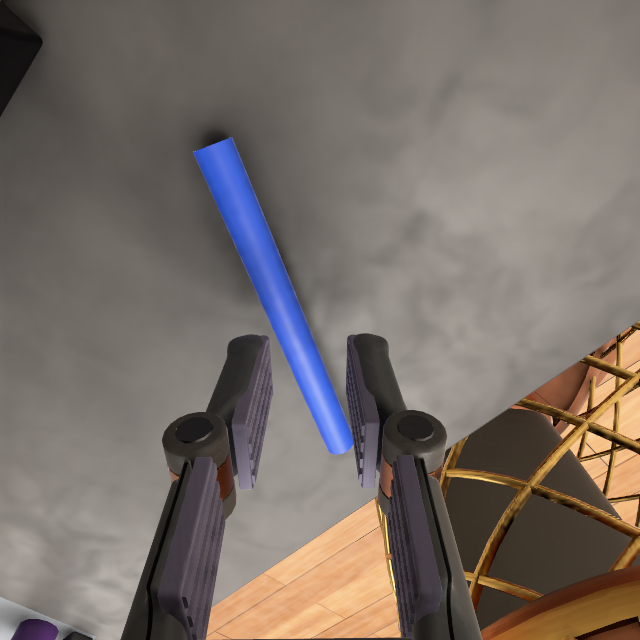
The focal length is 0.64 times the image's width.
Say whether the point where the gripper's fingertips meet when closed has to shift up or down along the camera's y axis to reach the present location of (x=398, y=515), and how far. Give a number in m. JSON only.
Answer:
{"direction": "down", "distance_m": 0.019}

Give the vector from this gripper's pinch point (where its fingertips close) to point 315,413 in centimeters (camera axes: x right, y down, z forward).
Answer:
(0.2, 1.9, 5.1)

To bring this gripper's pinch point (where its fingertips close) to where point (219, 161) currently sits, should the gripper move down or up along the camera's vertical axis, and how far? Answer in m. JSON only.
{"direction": "up", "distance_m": 0.073}

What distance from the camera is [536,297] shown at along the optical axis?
175 millimetres

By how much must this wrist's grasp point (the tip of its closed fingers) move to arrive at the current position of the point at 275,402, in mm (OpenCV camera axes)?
(-17, 17, 64)

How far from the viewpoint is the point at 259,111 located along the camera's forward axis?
142 mm

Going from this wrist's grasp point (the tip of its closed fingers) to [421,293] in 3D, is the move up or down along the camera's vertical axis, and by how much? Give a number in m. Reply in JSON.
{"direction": "up", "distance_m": 0.033}

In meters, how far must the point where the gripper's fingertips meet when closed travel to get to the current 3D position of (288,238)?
0.061

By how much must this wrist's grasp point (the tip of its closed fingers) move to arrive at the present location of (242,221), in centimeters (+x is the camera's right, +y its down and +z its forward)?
(-2.3, -5.6, 1.0)

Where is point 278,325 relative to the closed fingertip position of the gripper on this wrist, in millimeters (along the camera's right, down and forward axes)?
(-12, -20, 30)

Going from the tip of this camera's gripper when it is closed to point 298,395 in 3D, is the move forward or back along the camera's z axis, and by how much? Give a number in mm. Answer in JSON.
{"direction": "forward", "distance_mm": 62}

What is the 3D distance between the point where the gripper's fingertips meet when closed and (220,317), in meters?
0.062

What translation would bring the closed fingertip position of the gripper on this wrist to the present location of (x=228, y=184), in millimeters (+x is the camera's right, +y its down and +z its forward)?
(-26, -67, 5)

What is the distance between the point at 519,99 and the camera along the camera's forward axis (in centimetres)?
14.1

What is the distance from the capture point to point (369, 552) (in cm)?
130.0

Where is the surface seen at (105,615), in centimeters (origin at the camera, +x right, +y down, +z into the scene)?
(-14.1, 19.5, 27.8)

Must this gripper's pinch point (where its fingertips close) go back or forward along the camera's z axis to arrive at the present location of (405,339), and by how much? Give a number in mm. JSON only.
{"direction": "forward", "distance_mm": 49}

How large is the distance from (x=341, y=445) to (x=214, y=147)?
0.441ft
